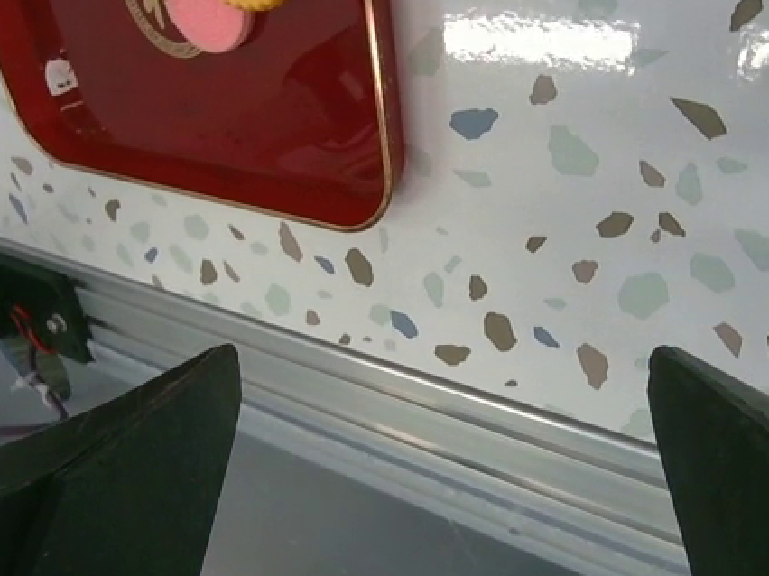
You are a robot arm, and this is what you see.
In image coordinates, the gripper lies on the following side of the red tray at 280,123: right.
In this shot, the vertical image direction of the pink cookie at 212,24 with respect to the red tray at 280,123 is up.
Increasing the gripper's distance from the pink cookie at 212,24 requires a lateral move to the right.
